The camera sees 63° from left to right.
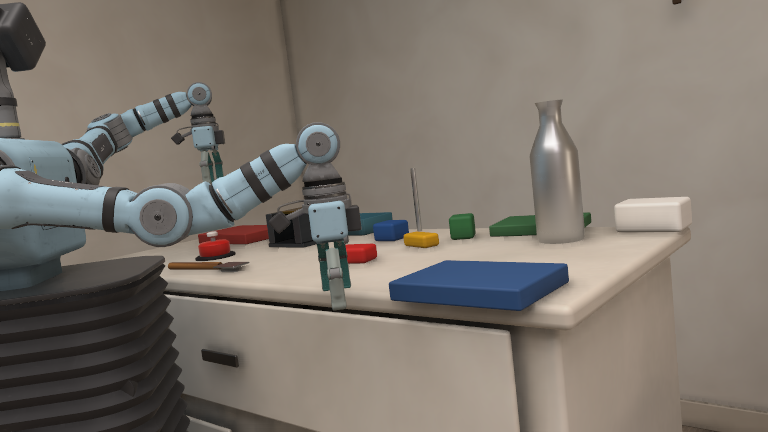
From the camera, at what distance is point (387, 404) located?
102.6 centimetres

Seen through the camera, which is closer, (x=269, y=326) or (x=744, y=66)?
(x=269, y=326)

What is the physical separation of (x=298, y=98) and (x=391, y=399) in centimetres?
218.4

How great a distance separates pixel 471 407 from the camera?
3.014 ft

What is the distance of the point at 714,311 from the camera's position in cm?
196.6

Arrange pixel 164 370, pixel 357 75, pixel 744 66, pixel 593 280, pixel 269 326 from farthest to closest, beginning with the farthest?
pixel 357 75, pixel 744 66, pixel 269 326, pixel 164 370, pixel 593 280

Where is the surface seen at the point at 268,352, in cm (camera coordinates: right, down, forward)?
(-22.4, 26.4, 120.4)

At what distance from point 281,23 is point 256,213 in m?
0.920

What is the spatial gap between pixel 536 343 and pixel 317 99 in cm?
221.2

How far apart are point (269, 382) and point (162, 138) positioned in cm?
154.4

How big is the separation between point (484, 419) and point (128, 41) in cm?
207.3

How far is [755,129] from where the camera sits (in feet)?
5.963

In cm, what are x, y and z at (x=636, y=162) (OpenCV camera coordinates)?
(83.0, -17.6, 204.4)

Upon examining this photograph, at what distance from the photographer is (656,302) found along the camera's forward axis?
1206mm

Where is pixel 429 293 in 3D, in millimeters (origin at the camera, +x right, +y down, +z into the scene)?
(66, 112, 896)

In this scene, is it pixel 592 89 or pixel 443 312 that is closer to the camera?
pixel 443 312

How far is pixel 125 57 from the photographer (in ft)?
7.723

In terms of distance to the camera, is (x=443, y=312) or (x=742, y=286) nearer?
(x=443, y=312)

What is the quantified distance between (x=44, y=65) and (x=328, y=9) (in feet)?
3.904

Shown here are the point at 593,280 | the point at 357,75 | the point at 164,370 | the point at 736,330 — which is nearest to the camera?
the point at 593,280

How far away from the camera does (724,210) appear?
1.903 meters

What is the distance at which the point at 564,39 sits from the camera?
2.128 m

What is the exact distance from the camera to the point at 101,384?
3.179ft
